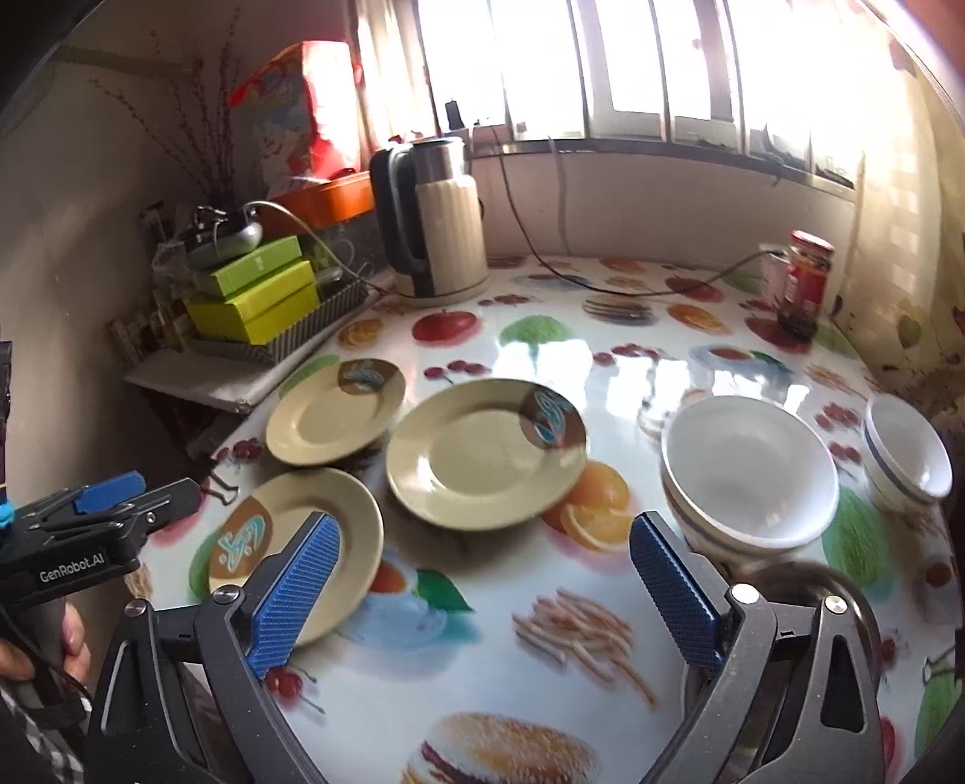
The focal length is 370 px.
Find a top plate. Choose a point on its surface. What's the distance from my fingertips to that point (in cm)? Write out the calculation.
Where the fingertips would meet: pixel (484, 513), depth ≈ 12.9 cm
Top plate: pixel (487, 453), depth ≈ 27.3 cm
Ahead = object depth − fingertip depth = 27.3 − 12.9 = 14.4 cm
Right of the fingertips ≈ 0.3 cm
Down from the fingertips ≈ -0.5 cm
Straight-line distance = √(ahead² + right² + down²) = √(14.4² + 0.3² + (-0.5)²) = 14.4 cm
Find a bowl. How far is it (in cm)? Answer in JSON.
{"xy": [748, 477], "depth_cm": 18.4}
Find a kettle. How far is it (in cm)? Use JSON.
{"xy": [427, 199], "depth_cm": 41.8}
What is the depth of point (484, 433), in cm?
28.8
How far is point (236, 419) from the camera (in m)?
0.749
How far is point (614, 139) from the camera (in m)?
0.471
